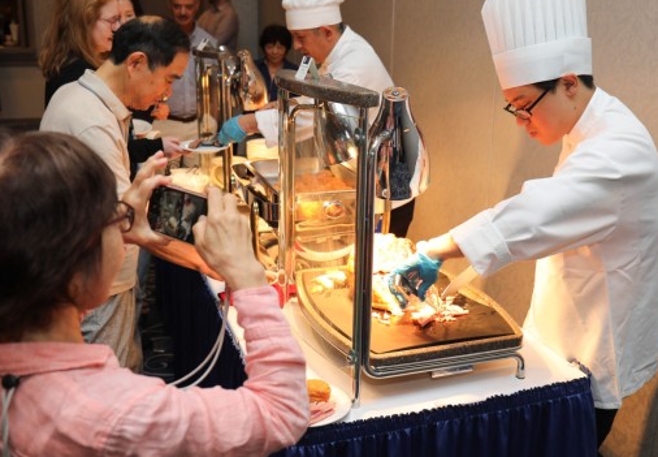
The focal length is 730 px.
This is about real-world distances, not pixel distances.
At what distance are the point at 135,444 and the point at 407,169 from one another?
671mm

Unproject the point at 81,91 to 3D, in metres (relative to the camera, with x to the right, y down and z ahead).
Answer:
(-0.56, -0.31, 1.65)

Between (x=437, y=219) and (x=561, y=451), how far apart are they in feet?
5.99

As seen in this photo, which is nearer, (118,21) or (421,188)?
(421,188)

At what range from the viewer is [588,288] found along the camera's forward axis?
141cm

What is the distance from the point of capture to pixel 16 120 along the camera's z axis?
8.06m

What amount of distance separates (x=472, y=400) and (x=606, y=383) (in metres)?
0.30

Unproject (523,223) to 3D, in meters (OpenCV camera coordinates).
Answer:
(0.34, -0.01, 1.28)

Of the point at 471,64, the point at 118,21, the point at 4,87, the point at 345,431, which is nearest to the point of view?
the point at 345,431

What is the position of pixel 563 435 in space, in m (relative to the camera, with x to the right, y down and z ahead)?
(0.43, 0.38, 1.35)

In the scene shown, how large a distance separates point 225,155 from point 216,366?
0.80 m

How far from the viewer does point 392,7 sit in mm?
3394

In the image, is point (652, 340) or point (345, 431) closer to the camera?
point (345, 431)

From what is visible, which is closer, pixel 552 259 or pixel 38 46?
pixel 552 259

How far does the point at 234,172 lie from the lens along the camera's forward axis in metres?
2.24

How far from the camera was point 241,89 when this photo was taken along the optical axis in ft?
7.80

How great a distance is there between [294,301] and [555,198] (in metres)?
0.64

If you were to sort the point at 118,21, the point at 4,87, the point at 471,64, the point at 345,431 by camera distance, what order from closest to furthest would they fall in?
1. the point at 345,431
2. the point at 118,21
3. the point at 471,64
4. the point at 4,87

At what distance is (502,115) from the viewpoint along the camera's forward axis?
2.55m

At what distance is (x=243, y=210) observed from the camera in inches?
69.0

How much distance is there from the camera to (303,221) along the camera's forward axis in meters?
1.56

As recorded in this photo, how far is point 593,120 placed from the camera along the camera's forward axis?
4.55ft

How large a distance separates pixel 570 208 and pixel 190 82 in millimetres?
2571
